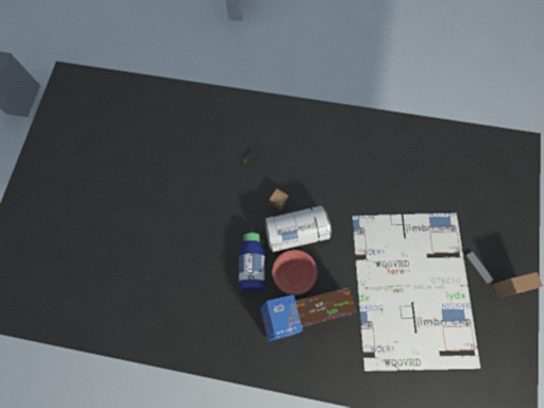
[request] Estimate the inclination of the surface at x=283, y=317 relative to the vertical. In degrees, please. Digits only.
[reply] 79
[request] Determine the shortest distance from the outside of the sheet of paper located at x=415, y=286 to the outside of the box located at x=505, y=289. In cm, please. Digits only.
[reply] 5
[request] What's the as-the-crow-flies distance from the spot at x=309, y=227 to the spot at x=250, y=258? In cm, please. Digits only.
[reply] 13
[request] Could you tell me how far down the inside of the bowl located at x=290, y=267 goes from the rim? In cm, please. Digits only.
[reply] 3
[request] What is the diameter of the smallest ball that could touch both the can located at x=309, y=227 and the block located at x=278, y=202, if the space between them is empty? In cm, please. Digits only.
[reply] 2
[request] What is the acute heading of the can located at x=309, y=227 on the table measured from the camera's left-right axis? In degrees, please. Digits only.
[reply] 13
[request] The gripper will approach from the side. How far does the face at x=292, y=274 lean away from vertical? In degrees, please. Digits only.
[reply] 90
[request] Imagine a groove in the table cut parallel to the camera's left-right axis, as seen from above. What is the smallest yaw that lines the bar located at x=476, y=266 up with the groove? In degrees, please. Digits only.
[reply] 60
